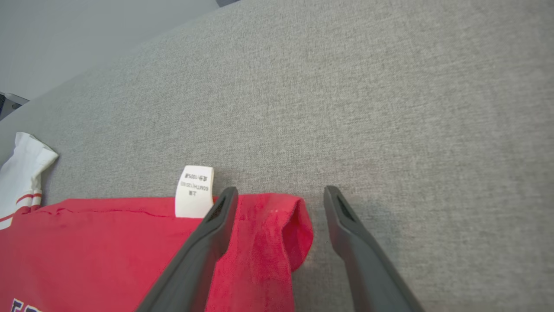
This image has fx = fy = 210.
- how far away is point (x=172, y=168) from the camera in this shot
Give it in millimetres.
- I'd estimate 148 millimetres.
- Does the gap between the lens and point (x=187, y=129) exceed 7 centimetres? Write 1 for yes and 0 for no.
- 1
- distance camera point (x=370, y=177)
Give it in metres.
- Estimated at 0.105 metres.
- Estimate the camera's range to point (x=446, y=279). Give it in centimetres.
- Maybe 8.5 centimetres.
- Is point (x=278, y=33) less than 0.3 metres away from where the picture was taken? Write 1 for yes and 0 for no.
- 1
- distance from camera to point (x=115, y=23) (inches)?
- The camera is 20.8 inches from point (x=115, y=23).
